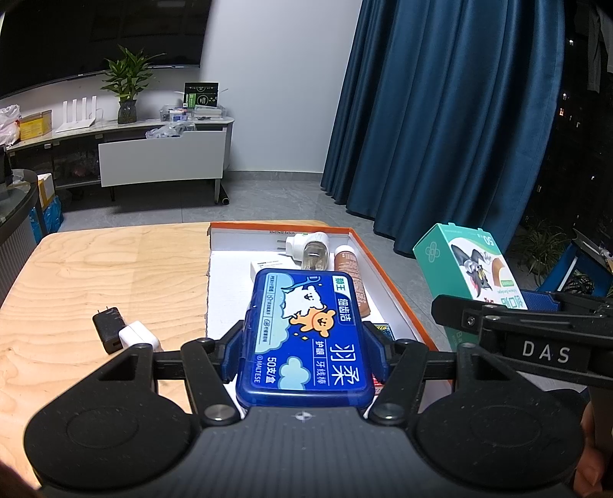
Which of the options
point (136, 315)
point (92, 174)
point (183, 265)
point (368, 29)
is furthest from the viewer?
point (368, 29)

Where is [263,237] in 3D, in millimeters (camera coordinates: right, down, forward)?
(-64, -38, 445)

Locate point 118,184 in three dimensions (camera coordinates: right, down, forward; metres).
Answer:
(-0.873, -0.365, 1.097)

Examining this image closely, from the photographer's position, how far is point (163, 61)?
45.19 inches

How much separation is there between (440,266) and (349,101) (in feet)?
5.573

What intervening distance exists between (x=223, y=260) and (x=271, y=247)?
79 millimetres

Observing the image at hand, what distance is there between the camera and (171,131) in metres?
1.121

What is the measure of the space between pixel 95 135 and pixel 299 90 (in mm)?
1235

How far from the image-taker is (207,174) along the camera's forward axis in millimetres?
1278

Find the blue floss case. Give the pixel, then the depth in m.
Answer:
(306, 336), 0.129 m

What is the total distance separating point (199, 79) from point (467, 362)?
1812 millimetres

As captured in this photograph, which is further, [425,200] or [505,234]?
[425,200]

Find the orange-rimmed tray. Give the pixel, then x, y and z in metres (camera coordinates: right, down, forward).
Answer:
(372, 281), at (0.098, 0.028, 0.403)

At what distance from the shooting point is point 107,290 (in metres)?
0.325

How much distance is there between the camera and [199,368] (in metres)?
0.079

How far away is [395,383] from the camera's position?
0.238 ft

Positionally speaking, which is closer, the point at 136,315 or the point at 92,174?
the point at 136,315

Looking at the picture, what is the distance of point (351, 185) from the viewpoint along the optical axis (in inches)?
67.74

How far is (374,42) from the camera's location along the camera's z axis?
1229mm
